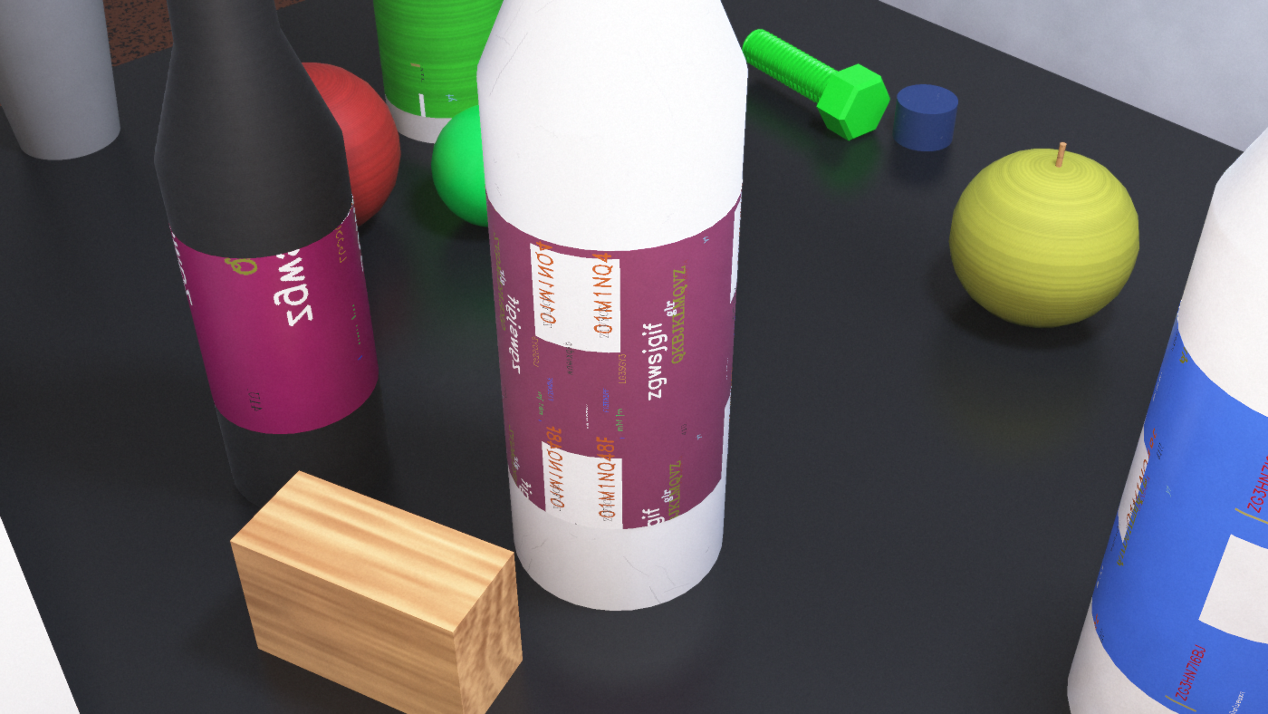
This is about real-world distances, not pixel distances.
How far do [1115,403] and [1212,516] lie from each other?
212 millimetres

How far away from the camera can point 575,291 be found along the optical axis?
15.89 inches

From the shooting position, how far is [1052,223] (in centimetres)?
56.2

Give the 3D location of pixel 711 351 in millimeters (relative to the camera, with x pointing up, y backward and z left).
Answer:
(2, -434, -24)

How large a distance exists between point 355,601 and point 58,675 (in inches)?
4.58

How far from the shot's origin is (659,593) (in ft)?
1.597

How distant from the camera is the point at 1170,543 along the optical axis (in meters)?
0.381

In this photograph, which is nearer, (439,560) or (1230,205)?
(1230,205)

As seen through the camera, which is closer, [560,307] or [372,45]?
[560,307]

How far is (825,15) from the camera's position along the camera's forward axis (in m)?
0.841

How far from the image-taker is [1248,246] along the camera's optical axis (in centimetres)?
32.8

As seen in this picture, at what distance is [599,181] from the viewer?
14.92 inches

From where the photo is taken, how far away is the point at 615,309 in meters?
0.406

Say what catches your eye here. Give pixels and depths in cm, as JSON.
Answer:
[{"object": "bolt", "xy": [833, 91], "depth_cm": 71.9}]

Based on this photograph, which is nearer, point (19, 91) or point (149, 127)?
point (19, 91)

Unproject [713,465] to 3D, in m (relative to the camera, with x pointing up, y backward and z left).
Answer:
(-0.036, -0.468, -0.026)

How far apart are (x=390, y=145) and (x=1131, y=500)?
0.370m

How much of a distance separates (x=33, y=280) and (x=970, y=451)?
414 mm
